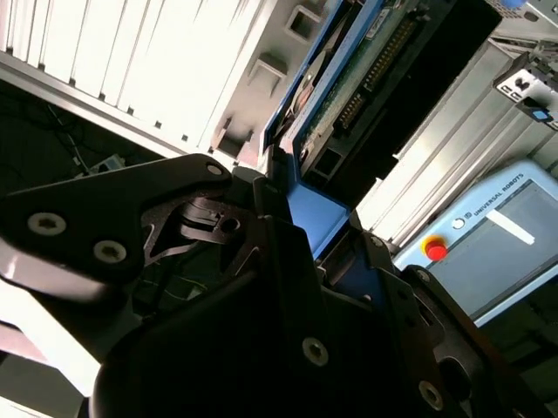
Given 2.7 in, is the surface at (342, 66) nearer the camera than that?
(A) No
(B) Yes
(A) No
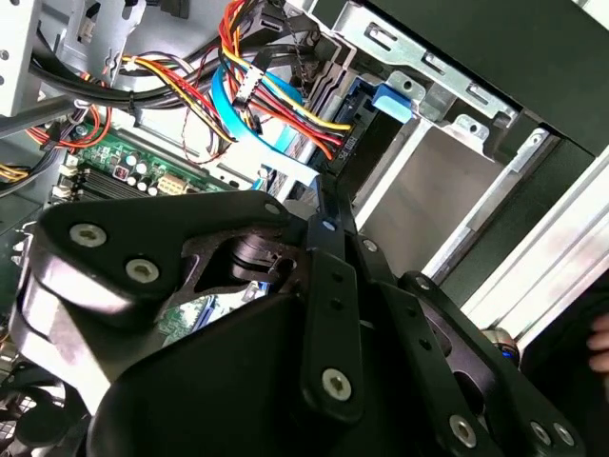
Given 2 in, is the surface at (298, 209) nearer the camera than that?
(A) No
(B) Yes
(A) No
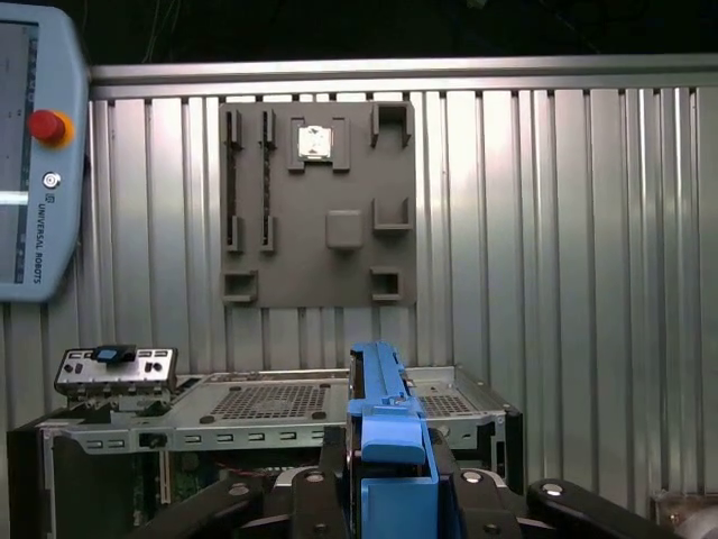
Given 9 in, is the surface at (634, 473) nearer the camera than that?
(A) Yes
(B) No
(B) No
